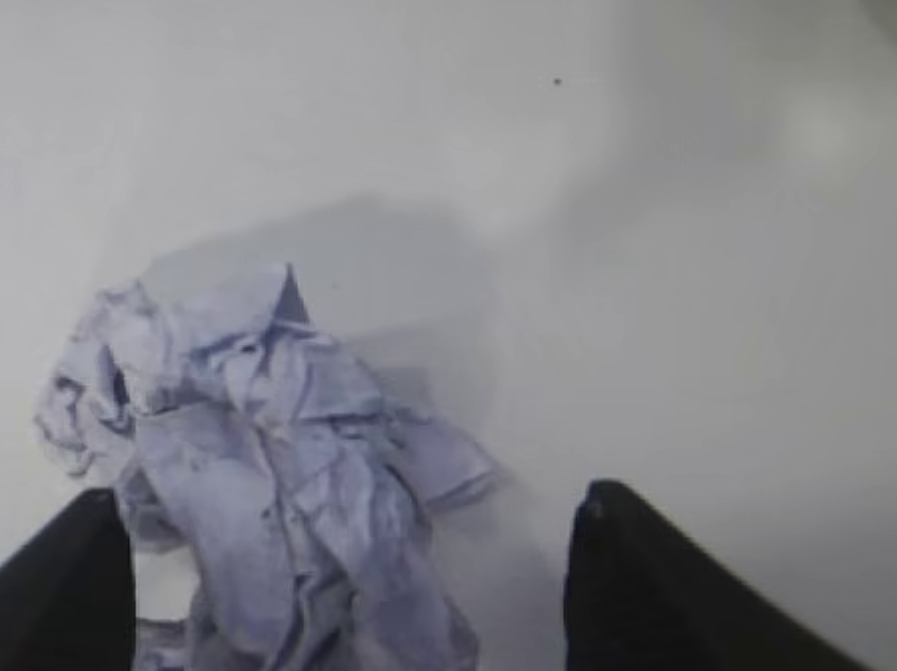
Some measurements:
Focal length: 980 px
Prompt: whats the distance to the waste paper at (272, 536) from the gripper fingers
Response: 9 mm.

